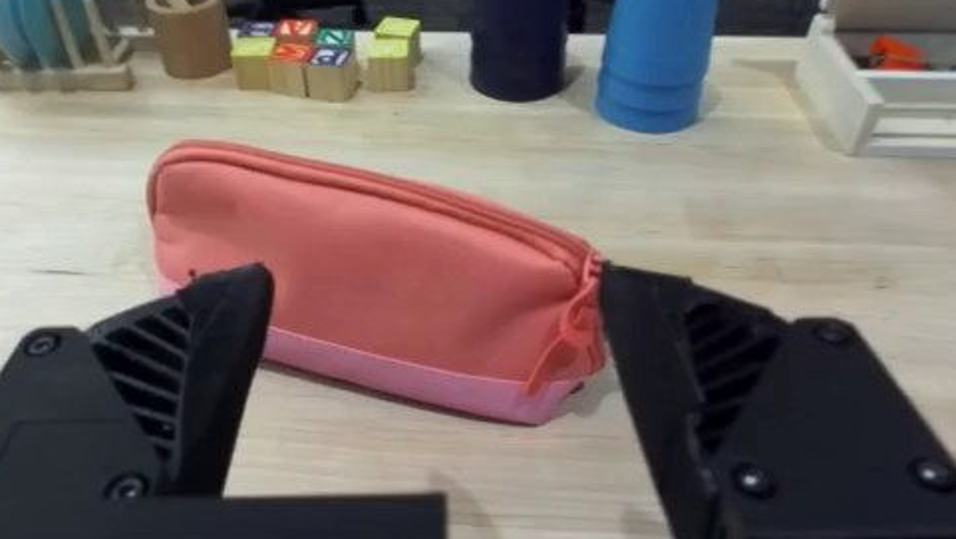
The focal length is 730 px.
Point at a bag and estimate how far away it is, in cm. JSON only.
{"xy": [434, 295], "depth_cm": 30.4}
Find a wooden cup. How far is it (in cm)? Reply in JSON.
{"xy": [191, 28], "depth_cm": 55.8}
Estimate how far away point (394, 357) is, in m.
0.317
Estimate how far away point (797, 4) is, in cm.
258.9
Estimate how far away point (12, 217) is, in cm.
45.3
